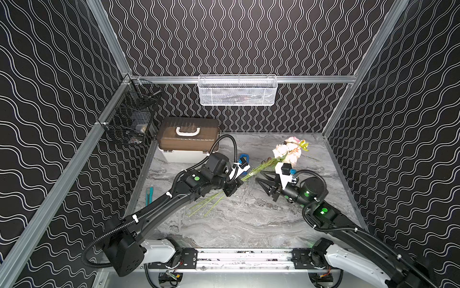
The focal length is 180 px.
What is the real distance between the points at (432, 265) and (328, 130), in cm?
92.2
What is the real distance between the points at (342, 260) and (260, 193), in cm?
44.0
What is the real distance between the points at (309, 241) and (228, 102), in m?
0.76
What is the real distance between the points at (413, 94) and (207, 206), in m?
0.95
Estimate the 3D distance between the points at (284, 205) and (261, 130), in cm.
54.7
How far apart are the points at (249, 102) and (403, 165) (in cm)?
68.9
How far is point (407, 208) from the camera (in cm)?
65.2
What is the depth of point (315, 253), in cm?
66.6
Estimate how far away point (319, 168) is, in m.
1.05
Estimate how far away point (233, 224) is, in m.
0.85
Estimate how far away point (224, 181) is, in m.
0.64
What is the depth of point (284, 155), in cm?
72.3
